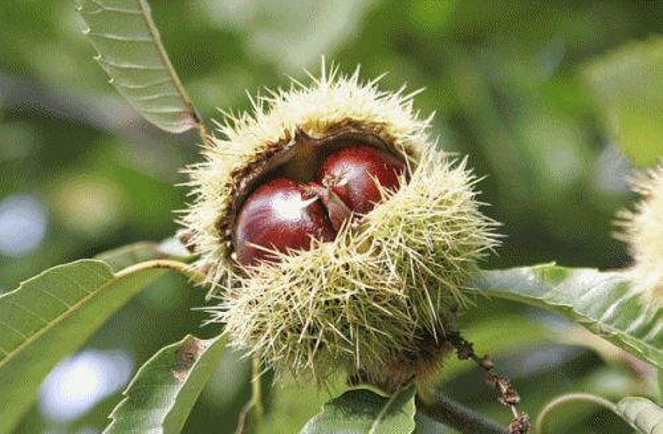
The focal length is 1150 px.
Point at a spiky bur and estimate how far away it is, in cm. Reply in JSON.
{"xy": [366, 258], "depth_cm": 23.6}
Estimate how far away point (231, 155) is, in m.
0.258
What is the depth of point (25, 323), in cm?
25.5
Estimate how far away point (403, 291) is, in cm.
23.9
